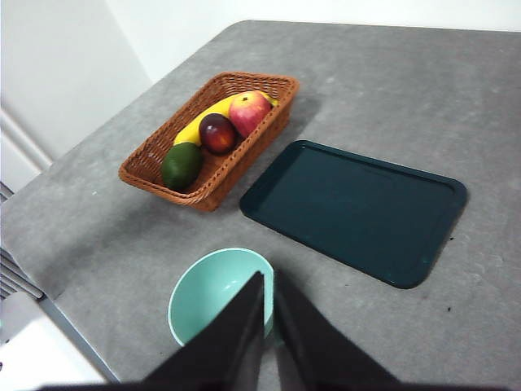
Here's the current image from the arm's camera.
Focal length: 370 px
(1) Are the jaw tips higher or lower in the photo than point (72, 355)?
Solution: higher
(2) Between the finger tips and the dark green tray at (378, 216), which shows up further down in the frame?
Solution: the finger tips
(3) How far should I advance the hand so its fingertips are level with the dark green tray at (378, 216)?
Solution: 31.6 centimeters
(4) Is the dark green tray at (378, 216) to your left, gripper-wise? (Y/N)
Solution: N
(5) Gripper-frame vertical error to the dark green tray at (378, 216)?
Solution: down 12.1 centimeters
